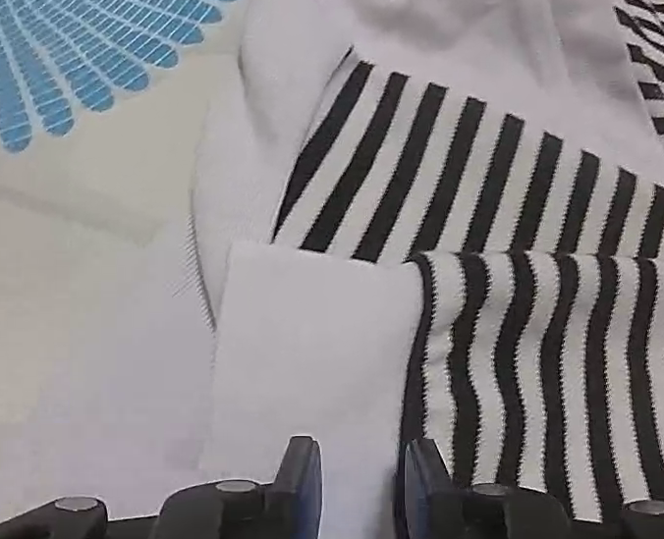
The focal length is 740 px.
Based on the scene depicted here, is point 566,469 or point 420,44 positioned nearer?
point 566,469

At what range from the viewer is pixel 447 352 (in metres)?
0.198

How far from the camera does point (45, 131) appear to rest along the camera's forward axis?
245mm

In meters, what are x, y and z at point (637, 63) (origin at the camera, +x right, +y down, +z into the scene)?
(0.125, -0.086, 0.275)

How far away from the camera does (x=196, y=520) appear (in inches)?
3.61

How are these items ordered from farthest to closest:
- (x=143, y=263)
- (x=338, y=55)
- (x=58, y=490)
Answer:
(x=338, y=55) > (x=143, y=263) > (x=58, y=490)

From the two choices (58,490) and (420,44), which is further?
(420,44)

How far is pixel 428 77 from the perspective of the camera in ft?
0.893

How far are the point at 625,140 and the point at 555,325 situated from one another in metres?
0.105

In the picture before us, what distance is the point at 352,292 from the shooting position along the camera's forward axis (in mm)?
202

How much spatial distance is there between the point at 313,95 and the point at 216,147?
0.037 meters

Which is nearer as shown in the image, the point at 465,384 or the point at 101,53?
the point at 465,384

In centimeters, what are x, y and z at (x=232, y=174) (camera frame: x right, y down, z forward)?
(-3.2, -3.1, 23.5)

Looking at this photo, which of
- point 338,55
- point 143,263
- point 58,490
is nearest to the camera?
point 58,490

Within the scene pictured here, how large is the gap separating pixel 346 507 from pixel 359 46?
0.179 meters

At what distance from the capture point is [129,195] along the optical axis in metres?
0.237

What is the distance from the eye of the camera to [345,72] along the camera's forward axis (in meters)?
0.266

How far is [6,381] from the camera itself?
0.199m

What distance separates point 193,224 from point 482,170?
10.1 centimetres

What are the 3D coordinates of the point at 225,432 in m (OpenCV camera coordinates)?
(-0.027, 0.041, 0.182)

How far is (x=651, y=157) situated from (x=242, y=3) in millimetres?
178

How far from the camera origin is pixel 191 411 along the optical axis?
203 millimetres
